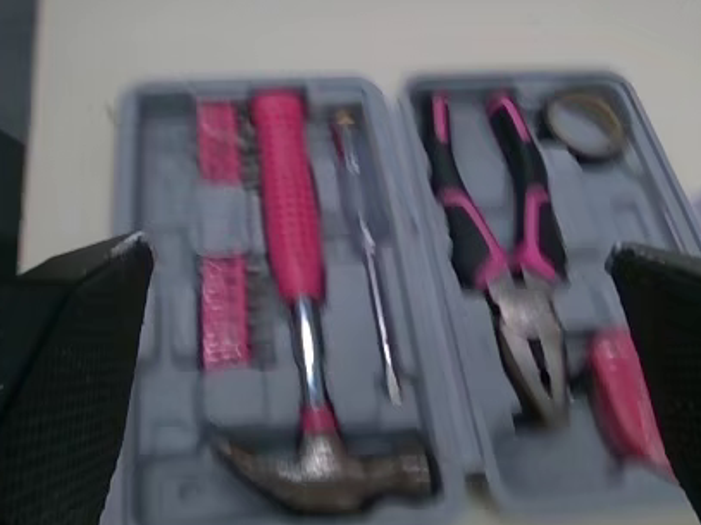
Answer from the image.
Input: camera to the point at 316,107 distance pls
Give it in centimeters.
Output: 30.2 cm from the camera.
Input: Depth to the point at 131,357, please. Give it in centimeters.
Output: 9.2 cm, roughly.
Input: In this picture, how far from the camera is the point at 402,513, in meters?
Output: Approximately 0.224 m.
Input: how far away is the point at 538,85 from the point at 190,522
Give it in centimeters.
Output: ~24.4 cm
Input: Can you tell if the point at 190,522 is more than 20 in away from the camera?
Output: Nope.
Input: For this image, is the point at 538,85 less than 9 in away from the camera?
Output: Nope.
